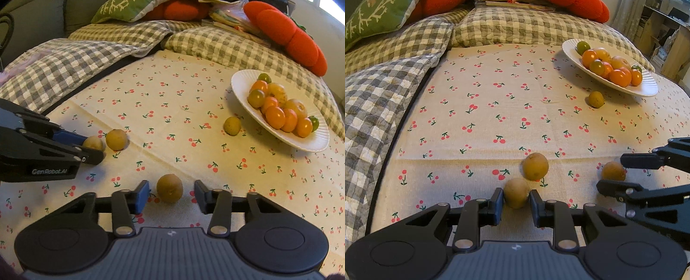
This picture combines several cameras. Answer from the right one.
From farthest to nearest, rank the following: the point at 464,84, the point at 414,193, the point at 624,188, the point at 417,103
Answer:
1. the point at 464,84
2. the point at 417,103
3. the point at 414,193
4. the point at 624,188

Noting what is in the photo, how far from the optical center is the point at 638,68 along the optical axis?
0.938ft

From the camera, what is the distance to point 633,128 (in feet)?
0.78

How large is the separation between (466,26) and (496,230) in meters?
0.41

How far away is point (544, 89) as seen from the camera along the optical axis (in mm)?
272

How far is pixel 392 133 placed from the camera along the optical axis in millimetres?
180

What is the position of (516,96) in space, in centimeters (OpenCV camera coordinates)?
(-0.2, -6.5, 25.6)

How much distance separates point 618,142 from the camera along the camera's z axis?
0.716ft

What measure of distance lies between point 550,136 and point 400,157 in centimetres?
18.9

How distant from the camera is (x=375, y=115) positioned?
0.17 m

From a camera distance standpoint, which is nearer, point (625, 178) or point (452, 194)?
point (452, 194)

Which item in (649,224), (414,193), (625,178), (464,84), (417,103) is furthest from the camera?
(464,84)

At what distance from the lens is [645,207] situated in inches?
3.81

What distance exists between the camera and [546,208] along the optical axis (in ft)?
0.34

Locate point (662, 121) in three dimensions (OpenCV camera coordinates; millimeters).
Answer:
(297, -45, 269)

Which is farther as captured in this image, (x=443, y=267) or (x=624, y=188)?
(x=624, y=188)

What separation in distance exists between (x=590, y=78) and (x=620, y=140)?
0.15m

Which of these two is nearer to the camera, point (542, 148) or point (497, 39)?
point (542, 148)

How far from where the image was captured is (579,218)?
0.288 feet

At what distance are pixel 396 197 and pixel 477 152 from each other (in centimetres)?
10.8

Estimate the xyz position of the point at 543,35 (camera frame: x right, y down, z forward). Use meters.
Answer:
(0.063, -0.252, 0.365)

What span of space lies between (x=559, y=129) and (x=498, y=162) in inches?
3.53

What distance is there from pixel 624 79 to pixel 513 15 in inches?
11.52
